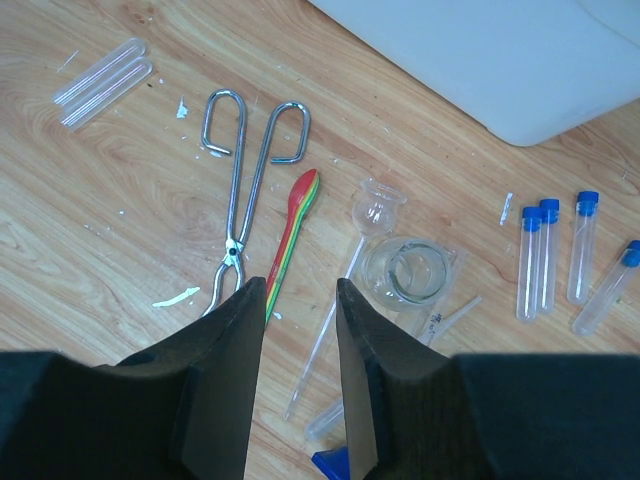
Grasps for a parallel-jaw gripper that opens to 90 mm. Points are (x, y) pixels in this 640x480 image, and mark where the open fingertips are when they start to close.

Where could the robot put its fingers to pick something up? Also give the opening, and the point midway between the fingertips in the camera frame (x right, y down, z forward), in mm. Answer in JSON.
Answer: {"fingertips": [[394, 220], [409, 323]], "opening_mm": 62, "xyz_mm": [51, 20, 233]}

